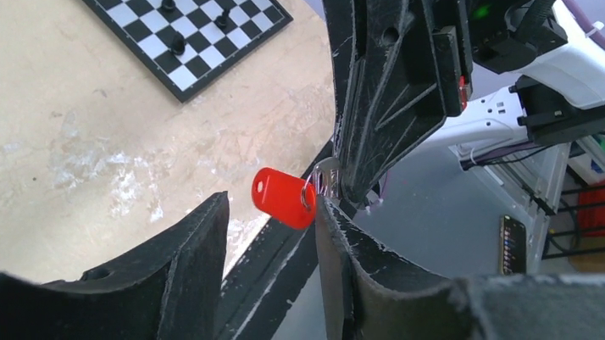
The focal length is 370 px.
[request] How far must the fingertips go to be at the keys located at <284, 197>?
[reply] My estimate: 2.2cm.
